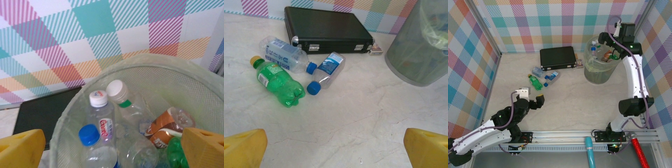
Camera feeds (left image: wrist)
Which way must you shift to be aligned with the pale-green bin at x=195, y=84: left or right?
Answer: Right.
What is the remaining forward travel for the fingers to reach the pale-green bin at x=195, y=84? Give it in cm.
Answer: 12.9 cm.
